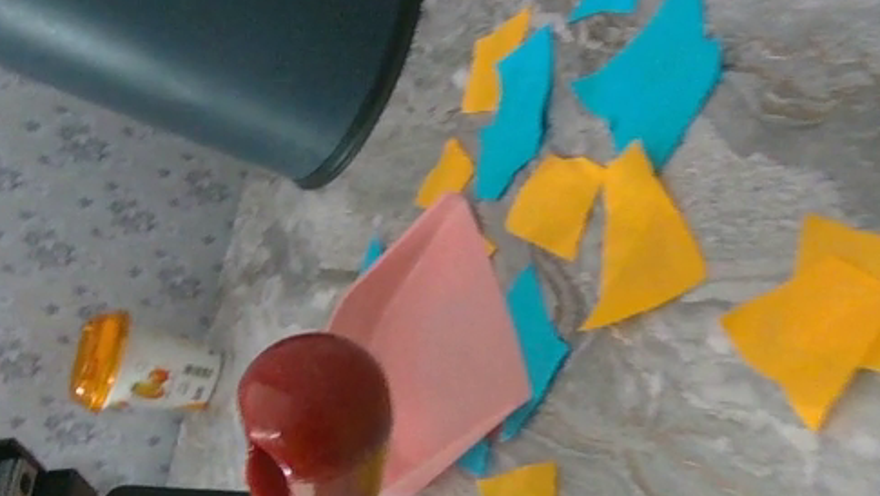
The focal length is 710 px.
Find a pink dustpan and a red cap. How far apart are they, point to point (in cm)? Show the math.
Pink dustpan: at (423, 309), depth ≈ 40.4 cm
Red cap: at (311, 395), depth ≈ 10.0 cm
Gap across the image ≈ 1.9 cm
Depth gap = 40.4 - 10.0 = 30.4 cm
Total distance = √(gap across the image² + depth gap²) = √(1.9² + 30.4²) = 30.5 cm
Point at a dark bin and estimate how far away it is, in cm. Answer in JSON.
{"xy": [227, 4], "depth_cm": 46.3}
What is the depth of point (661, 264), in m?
0.276
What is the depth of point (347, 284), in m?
0.505
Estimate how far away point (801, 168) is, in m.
0.238
